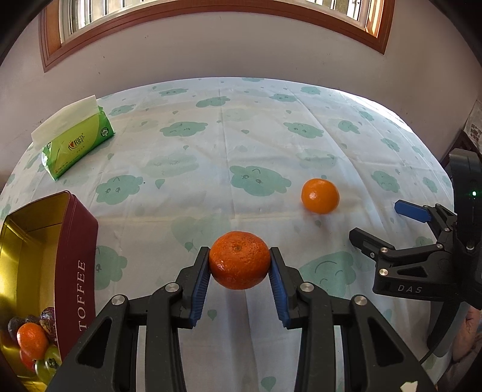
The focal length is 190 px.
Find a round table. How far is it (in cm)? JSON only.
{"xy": [271, 127], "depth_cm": 26.6}
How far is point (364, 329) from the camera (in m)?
0.04
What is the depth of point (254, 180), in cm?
19.9
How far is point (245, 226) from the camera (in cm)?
16.7
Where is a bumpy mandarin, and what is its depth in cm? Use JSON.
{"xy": [239, 258], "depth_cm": 9.9}
